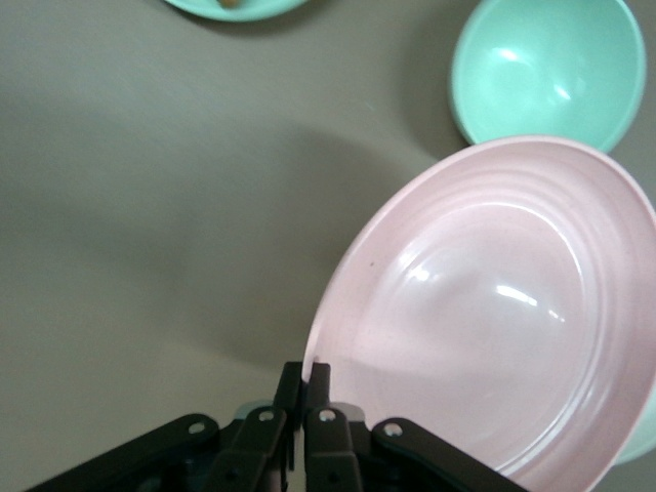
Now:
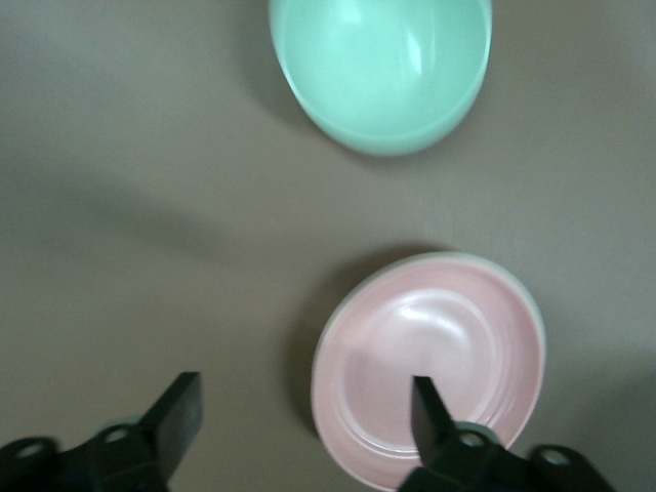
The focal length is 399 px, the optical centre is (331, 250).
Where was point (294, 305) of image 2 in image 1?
hidden
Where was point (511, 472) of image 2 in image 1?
on the gripper
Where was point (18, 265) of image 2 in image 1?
[243, 308]
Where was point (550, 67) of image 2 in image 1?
out of view
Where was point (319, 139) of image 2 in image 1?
hidden
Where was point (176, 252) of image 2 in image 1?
hidden
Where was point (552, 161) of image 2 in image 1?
out of view
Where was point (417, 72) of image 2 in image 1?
[563, 106]
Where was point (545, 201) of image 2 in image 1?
out of view
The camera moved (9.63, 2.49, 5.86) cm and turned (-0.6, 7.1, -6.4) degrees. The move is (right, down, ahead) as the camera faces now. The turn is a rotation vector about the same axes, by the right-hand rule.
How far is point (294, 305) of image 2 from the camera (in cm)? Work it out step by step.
Match in image 1: hidden, so can't triangulate
Depth by eye ~ 31.4 cm
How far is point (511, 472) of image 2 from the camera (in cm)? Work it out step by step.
Match in image 1: it moves with the camera, so can't triangulate
Depth by eye ~ 10.2 cm
